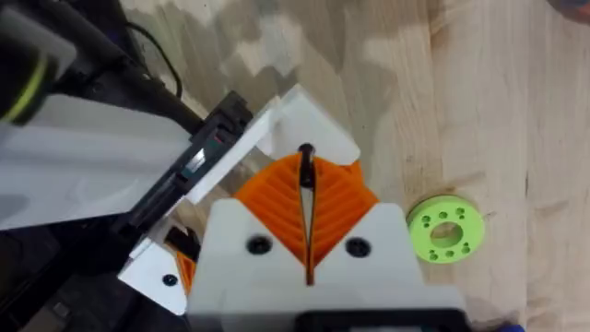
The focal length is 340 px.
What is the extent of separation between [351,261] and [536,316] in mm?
512

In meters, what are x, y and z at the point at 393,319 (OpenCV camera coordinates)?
(0.025, 0.043, 0.091)

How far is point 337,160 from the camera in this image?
20.1cm

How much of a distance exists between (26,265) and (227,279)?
2018mm

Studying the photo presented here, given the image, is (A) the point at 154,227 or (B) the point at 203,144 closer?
(B) the point at 203,144

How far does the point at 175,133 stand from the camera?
172mm

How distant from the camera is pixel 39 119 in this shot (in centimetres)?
10.6

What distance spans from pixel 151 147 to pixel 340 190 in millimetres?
87

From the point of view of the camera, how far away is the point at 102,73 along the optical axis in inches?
6.69

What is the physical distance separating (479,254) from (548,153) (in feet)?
0.485

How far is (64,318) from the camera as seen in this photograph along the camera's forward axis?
1.868 meters

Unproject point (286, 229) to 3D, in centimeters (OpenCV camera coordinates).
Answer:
(-0.5, 2.5, 12.6)

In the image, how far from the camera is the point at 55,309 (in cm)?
184.8

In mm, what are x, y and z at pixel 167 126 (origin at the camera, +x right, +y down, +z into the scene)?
(-66, -17, 170)

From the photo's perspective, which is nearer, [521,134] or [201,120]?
[201,120]

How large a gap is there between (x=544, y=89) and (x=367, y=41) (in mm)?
191

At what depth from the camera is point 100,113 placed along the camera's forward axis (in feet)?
0.444

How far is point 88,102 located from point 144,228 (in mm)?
89

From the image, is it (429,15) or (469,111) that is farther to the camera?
(469,111)

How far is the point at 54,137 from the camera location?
0.112m

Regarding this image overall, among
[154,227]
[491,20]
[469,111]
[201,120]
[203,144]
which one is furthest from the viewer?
[469,111]

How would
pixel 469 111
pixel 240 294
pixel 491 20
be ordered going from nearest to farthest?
1. pixel 240 294
2. pixel 491 20
3. pixel 469 111

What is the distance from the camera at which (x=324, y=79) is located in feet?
1.155
